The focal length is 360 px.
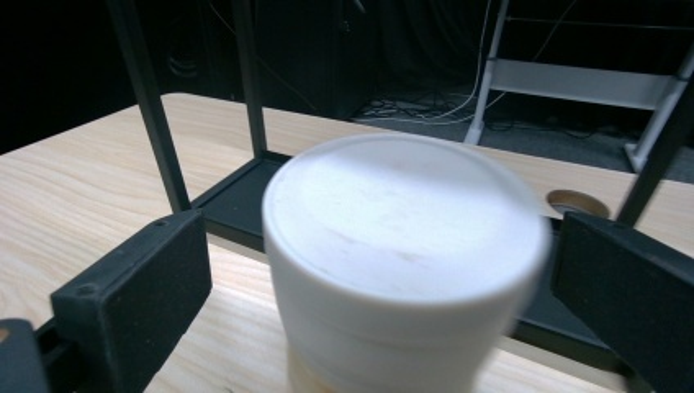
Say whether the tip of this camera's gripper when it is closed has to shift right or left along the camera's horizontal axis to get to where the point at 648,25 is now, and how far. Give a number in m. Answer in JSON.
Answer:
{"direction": "right", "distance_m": 1.316}

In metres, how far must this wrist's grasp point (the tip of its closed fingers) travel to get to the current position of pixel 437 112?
2.290

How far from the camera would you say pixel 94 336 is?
55 millimetres

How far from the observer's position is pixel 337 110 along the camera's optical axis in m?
1.900

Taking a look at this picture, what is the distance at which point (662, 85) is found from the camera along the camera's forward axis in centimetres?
154.1

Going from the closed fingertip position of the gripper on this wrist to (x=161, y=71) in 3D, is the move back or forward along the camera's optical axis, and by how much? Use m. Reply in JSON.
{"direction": "forward", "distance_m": 1.339}

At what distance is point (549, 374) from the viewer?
0.246 m

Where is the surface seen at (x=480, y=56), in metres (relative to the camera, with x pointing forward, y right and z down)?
(1.992, 0.751, -0.786)

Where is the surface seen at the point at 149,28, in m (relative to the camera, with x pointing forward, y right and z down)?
(1.345, -0.750, -0.639)

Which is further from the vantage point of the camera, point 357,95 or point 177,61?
point 357,95

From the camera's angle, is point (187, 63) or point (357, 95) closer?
point (187, 63)

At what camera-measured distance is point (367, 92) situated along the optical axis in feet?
7.448

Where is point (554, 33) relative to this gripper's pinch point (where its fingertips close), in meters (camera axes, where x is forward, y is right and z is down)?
(1.581, 0.985, -0.787)

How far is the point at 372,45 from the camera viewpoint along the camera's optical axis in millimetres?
2102

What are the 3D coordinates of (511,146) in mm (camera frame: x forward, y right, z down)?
(1878, 871, -263)

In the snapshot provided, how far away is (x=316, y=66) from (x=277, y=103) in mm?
275

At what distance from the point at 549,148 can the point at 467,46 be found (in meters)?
0.740

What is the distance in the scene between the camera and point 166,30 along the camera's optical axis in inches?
55.72

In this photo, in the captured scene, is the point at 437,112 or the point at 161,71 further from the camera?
the point at 437,112

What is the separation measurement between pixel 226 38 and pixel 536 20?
4.593 ft

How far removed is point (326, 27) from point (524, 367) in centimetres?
162.5

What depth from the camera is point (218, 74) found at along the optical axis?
1511 millimetres

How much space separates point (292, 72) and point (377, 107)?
77.0 centimetres

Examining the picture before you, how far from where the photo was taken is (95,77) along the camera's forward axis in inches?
44.42

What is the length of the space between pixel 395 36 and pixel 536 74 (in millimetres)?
859
